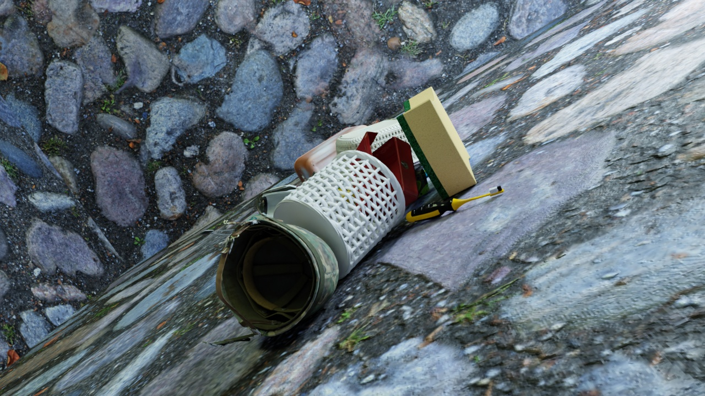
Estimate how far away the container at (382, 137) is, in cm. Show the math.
Opposite edges: (335, 146), (422, 168)
True span across the line of sight ≈ 24.7 cm
Span in pixels = √((422 - 335)² + (168 - 146)²) = 90 px
Focal length ≈ 510 px
Depth = focal length · true span / span in pixels = 510 · 24.7 / 90 = 140.0 cm
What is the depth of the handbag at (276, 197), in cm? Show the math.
Opposite edges: (289, 184), (262, 215)
True span across the line of sight ≈ 11.0 cm
Span in pixels = √((289 - 262)² + (215 - 184)²) = 41 px
Depth = focal length · true span / span in pixels = 510 · 11.0 / 41 = 136.8 cm
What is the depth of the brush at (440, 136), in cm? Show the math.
Opposite edges: (411, 97), (462, 190)
True span across the line of sight ≈ 23.1 cm
Span in pixels = √((462 - 411)² + (190 - 97)²) = 106 px
Depth = focal length · true span / span in pixels = 510 · 23.1 / 106 = 111.1 cm
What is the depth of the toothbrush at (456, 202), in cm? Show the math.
Opposite edges: (405, 218), (503, 189)
True span across the line of sight ≈ 18.9 cm
Span in pixels = √((503 - 405)² + (218 - 189)²) = 102 px
Depth = focal length · true span / span in pixels = 510 · 18.9 / 102 = 94.5 cm
